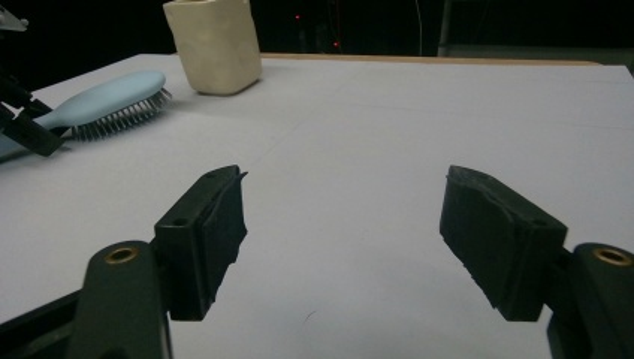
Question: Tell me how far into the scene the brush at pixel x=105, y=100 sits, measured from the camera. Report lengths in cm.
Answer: About 33.0 centimetres.

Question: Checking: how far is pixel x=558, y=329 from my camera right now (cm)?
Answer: About 6.4 centimetres.

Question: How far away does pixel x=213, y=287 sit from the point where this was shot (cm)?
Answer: About 7.7 centimetres.

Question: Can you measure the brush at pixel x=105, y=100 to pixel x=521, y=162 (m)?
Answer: About 0.381 metres.

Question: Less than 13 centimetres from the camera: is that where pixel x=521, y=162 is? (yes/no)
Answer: No.

